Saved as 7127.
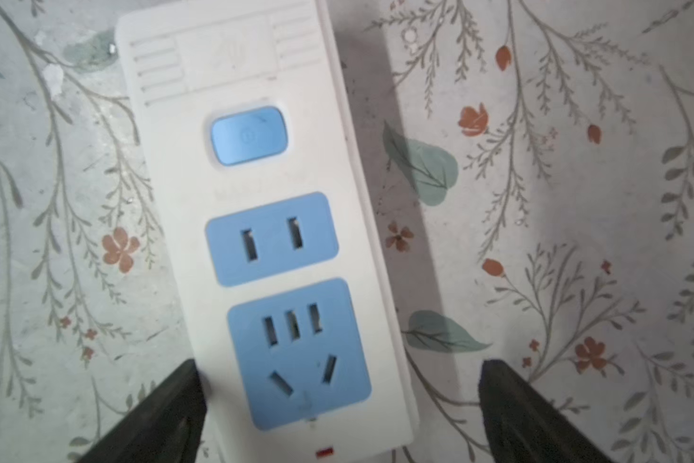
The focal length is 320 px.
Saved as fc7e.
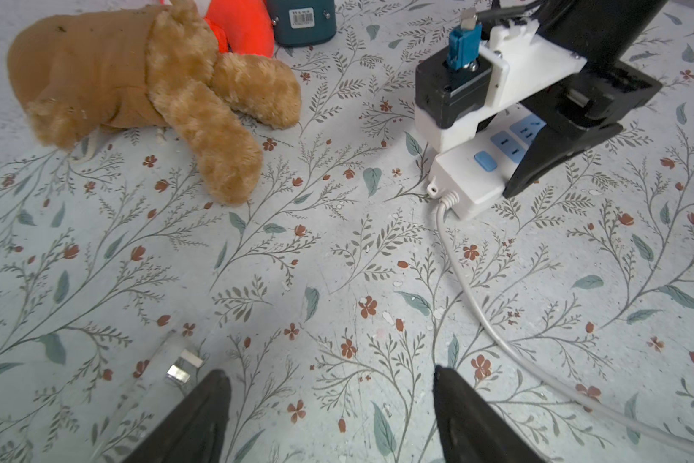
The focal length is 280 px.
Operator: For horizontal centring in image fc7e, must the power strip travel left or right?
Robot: Left
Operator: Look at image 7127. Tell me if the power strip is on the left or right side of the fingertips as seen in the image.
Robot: Left
